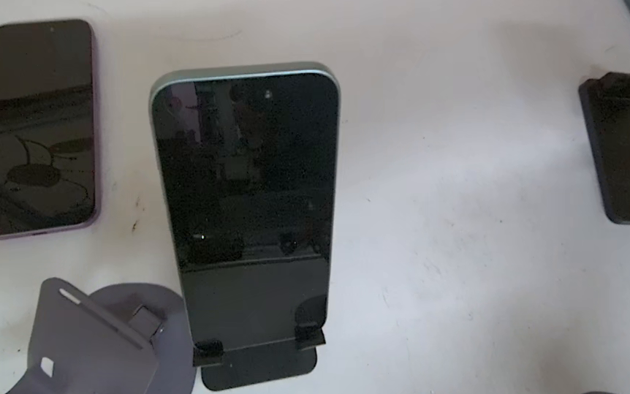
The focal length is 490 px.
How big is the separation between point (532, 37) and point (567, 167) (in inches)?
4.44

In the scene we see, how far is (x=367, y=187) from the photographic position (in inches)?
13.87

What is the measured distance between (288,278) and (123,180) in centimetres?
15.2

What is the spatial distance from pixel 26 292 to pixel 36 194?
0.057 m

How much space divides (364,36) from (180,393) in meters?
0.277

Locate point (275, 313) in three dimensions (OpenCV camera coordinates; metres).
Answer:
(-0.021, 0.056, 0.259)

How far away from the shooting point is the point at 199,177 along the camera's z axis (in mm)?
195

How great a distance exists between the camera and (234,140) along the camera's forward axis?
0.188 metres

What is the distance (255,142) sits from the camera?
0.191 meters

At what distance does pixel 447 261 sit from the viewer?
344 millimetres

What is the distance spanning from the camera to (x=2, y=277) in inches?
11.88

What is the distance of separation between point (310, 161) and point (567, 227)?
0.820ft

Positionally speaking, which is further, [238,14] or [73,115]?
[238,14]

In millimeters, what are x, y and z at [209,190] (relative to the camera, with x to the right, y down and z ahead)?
(-43, -3, 201)

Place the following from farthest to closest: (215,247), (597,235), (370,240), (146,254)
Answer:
(597,235), (370,240), (146,254), (215,247)

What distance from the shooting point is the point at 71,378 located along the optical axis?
0.233 meters

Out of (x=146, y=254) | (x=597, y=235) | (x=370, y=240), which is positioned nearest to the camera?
(x=146, y=254)

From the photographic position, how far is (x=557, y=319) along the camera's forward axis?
1.122ft

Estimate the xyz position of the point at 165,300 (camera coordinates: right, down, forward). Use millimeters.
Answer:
(-93, 59, 308)

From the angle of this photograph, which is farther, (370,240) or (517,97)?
(517,97)

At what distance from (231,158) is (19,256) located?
19.5cm

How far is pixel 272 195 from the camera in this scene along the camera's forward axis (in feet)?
0.687

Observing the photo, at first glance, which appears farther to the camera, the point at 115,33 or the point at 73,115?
the point at 115,33
